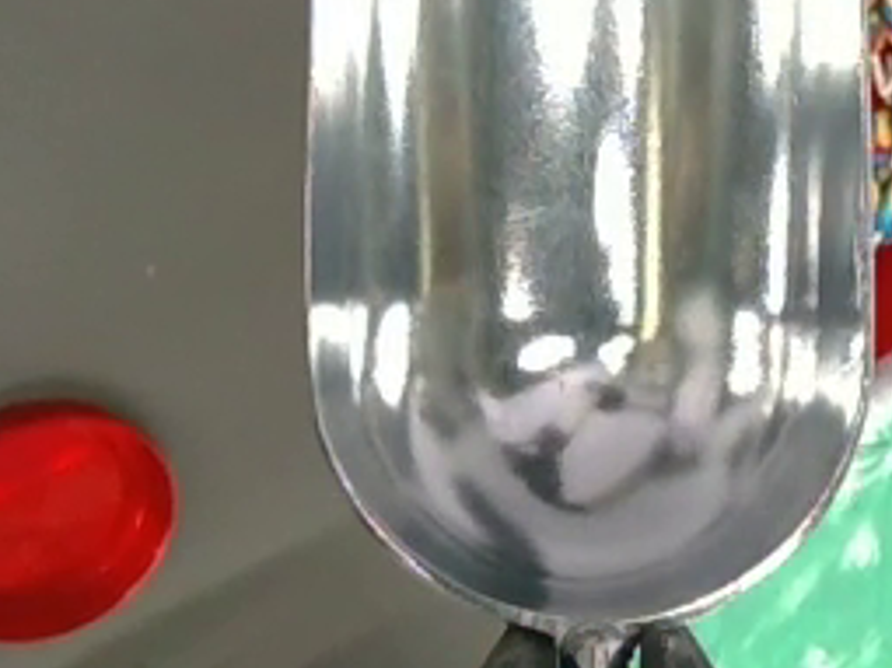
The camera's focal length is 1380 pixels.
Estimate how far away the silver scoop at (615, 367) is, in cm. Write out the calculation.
Physical size ≈ 4.9 cm
Opposite edges: (313, 367), (869, 367)
Size in pixels = 869 - 313 = 556 px
Depth = focal length * physical size / size in pixels = 1380 * 4.9 / 556 = 12.2 cm
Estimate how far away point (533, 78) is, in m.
0.112
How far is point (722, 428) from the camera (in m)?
0.121
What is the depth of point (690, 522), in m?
0.122
